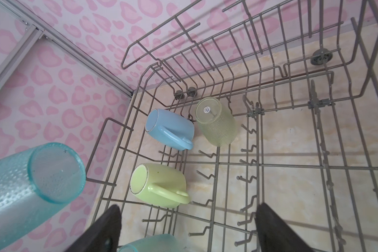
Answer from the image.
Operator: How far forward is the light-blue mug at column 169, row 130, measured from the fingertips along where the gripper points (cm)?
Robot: Roughly 26.0 centimetres.
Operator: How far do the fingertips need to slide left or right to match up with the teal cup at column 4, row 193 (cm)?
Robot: Left by 14.0 centimetres.
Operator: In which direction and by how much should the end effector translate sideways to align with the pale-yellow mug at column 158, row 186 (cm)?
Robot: Left by 5.0 centimetres.
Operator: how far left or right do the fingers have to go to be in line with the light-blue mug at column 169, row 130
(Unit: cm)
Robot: Left by 3.6 centimetres.
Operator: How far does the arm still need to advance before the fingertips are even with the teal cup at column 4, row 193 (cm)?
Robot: Roughly 2.9 centimetres.
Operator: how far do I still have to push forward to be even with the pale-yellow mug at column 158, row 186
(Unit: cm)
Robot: Roughly 16.4 centimetres.
